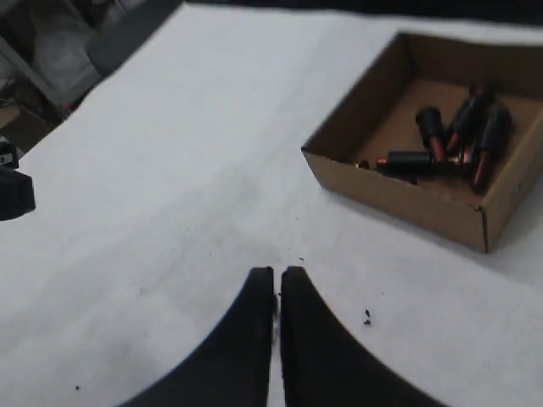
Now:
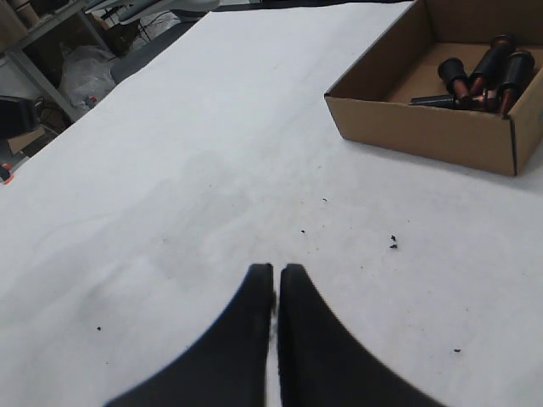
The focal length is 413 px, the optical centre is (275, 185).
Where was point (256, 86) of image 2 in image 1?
[234, 108]
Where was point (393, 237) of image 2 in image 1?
[367, 312]
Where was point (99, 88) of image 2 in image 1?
[75, 64]
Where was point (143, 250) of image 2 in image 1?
[122, 297]
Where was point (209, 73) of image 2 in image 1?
[185, 84]
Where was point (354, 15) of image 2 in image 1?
[334, 32]
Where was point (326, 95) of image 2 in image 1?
[303, 149]
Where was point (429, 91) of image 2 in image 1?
[406, 142]
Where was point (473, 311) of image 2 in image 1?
hidden
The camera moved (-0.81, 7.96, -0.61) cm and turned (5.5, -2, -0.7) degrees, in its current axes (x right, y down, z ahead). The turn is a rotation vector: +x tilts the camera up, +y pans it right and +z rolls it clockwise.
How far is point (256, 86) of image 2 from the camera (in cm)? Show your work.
Match in image 1: (234, 108)
Lens distortion: small
Without the rotation = (234, 108) rotated by (-5.5, 2, 0.7) degrees = (250, 148)
Disparity in y = 148 - 86 = 62 px
Pixels from centre = 148 - 185 = -37 px
Depth = (focal length * move down - pixels from centre * move ahead) / disparity = (413 * 7.96 - (-37) * (-0.61)) / 62 = (3287.48 - 22.57) / 62 = 3264.91 / 62 = 52.7 cm
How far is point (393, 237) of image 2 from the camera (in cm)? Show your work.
Match in image 1: (367, 312)
Lens distortion: small
Without the rotation = (367, 312) rotated by (-5.5, 2, 0.7) degrees = (384, 359)
Disparity in y = 359 - 237 = 122 px
Pixels from centre = 359 - 185 = 174 px
Depth = (focal length * move down - pixels from centre * move ahead) / disparity = (413 * 7.96 - 174 * (-0.61)) / 122 = (3287.48 - (-106.14)) / 122 = 3393.62 / 122 = 27.8 cm
